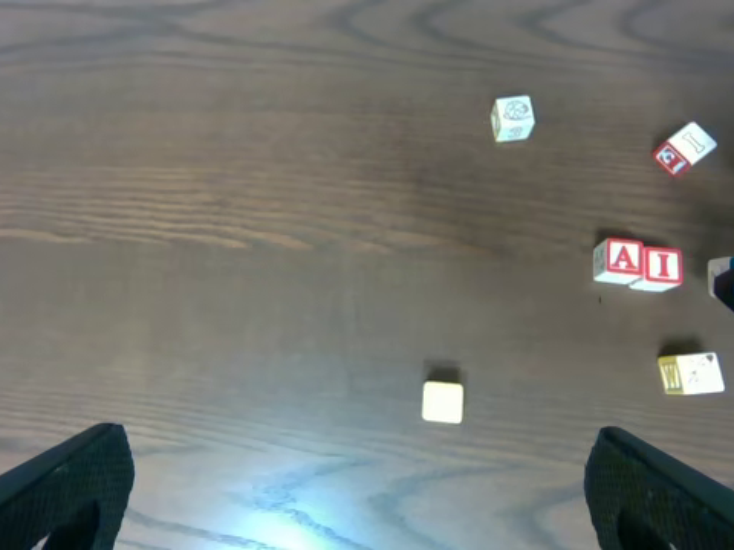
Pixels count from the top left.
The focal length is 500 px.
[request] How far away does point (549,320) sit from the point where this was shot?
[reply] 43.4 centimetres.
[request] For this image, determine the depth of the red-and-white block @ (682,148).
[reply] 43.3 centimetres.
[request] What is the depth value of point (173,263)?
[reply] 46.6 centimetres.
